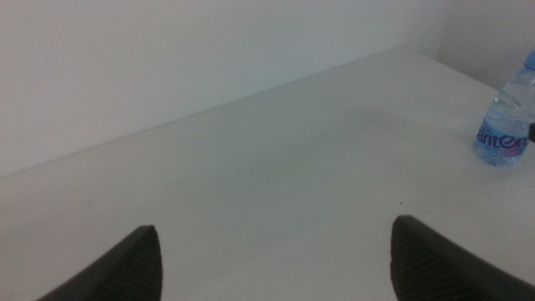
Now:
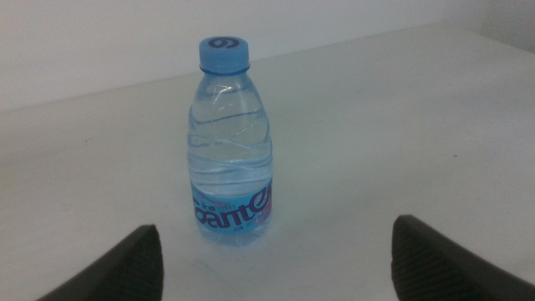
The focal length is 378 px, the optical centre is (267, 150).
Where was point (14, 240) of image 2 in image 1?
out of view
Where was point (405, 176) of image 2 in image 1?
[365, 228]
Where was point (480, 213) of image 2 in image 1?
hidden
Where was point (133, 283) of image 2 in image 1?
on the gripper
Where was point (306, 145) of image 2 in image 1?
[282, 200]
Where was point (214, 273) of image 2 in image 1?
out of view
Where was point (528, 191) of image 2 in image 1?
[463, 238]
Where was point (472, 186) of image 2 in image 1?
hidden
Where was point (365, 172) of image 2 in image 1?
[332, 226]
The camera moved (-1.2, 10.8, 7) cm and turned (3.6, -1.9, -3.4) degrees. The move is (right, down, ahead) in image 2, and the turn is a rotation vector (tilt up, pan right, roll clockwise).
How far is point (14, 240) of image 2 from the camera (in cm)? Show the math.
In image 1: out of view, so can't triangulate
Depth by eye: about 32.8 cm
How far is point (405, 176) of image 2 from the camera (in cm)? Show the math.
In image 1: (365, 228)
Lens distortion: small
Corrected for the turn = (365, 228) rotated by (-3.6, 1.9, 3.4) degrees = (374, 260)
Shift in y = 260 - 176 = 84 px
Pixels from centre = 260 - 150 = 110 px
Depth = (focal length * move down - pixels from centre * move ahead) / shift = (378 * 10.8 - 110 * 7) / 84 = (4082.4 - 770) / 84 = 3312.4 / 84 = 39.4 cm
